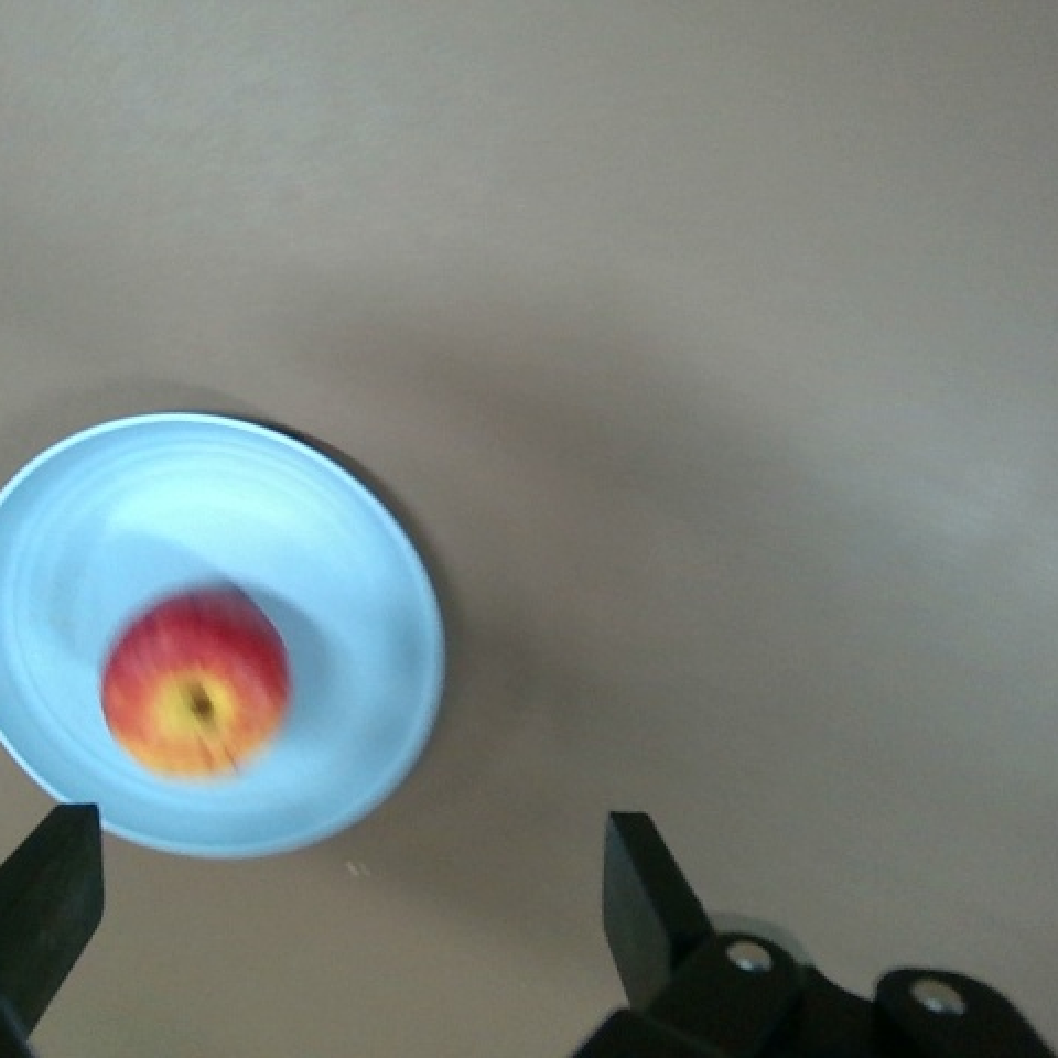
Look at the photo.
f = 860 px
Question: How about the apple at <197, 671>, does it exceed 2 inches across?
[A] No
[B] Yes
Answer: [B]

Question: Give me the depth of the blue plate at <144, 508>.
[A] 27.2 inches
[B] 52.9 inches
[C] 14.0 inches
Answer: [C]

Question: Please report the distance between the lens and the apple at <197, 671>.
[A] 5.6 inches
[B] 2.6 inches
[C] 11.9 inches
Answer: [C]

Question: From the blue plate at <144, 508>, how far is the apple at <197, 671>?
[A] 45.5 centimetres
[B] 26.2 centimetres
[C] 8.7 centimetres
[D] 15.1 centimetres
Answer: [C]

